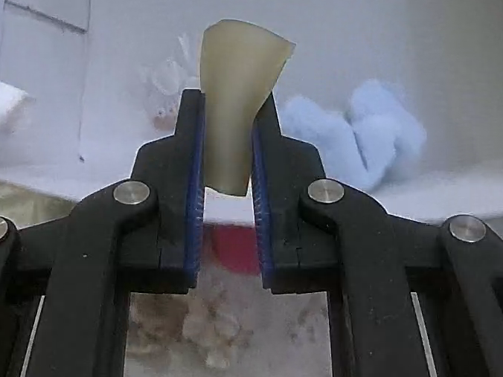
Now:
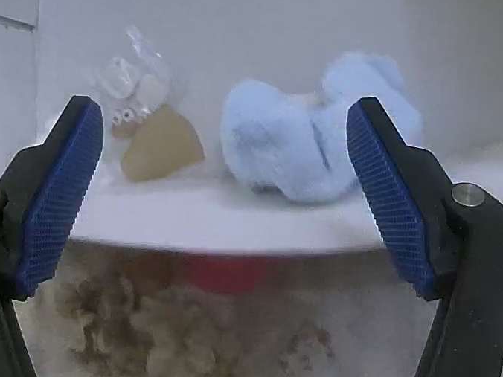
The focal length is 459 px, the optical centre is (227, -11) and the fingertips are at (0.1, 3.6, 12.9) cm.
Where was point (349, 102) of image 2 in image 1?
[371, 119]
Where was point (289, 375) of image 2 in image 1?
[296, 345]
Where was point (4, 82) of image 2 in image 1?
[57, 78]
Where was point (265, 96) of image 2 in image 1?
[312, 108]
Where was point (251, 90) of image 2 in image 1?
[302, 103]
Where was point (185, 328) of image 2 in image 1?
[214, 300]
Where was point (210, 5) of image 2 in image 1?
[252, 25]
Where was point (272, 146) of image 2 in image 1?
[324, 147]
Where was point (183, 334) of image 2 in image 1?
[212, 304]
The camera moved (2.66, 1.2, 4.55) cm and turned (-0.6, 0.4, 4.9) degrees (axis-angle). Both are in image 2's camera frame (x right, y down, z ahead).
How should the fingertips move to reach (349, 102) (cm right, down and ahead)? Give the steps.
In image 1: (371, 119)
Lens distortion: too large to triangulate
Depth by eye ≈ 16.8 cm
Right of the camera ≈ 4.7 cm
Down from the camera ≈ 4.3 cm
Offset = (right, down, depth) - fingertips = (4.7, 4.3, 16.8) - (0.1, 3.6, 12.9) = (4.6, 0.7, 3.9) cm
Would the fingertips close on that exact spot? no
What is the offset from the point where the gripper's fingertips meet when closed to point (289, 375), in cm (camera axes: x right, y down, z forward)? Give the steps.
In image 1: (296, 345)
Lens distortion: too large to triangulate
Depth by eye ≈ 16.7 cm
Right of the camera ≈ 3.1 cm
Down from the camera ≈ 19.4 cm
Offset = (right, down, depth) - fingertips = (3.1, 19.4, 16.7) - (0.1, 3.6, 12.9) = (3.0, 15.8, 3.8) cm
Would the fingertips close on that exact spot? no
